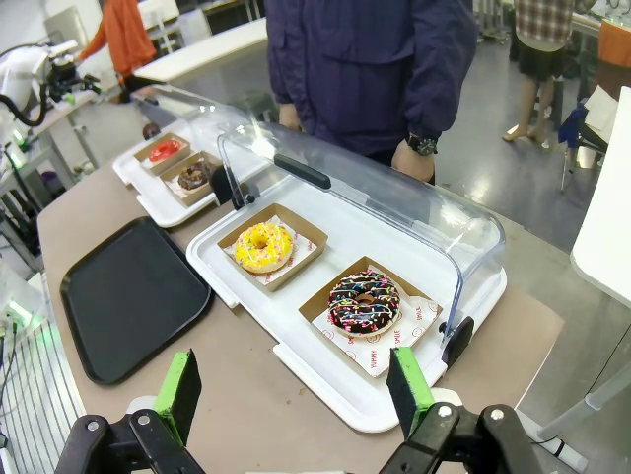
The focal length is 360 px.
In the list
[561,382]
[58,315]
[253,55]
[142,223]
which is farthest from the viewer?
[253,55]

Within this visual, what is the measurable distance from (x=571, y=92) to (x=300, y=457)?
112.77 inches

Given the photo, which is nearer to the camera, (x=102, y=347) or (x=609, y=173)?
(x=102, y=347)

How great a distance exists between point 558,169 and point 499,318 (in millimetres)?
2097

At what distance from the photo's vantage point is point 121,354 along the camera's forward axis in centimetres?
49.3

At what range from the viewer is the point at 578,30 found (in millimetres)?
1612

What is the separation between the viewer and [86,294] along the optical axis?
599mm

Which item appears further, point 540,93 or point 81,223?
point 540,93

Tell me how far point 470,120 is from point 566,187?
0.945 metres

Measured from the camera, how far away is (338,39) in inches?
23.91

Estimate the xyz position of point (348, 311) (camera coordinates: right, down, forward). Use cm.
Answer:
(4.1, 8.4, 44.1)

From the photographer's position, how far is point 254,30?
1.727 meters

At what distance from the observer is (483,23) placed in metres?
3.325

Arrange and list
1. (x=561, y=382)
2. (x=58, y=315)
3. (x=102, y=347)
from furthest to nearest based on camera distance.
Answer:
1. (x=561, y=382)
2. (x=58, y=315)
3. (x=102, y=347)

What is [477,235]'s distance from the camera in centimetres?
33.8

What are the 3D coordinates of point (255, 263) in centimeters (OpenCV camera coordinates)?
(-9.1, 2.8, 53.3)

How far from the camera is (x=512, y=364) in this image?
1.275 ft

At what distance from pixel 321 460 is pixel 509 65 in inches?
163.83

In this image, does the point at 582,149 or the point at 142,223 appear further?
the point at 582,149

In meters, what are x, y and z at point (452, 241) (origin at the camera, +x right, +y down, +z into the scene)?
(0.132, -0.003, 0.330)

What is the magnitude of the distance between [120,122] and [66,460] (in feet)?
11.400

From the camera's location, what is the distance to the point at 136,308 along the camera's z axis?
0.554 meters

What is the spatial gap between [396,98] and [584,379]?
124.3 centimetres
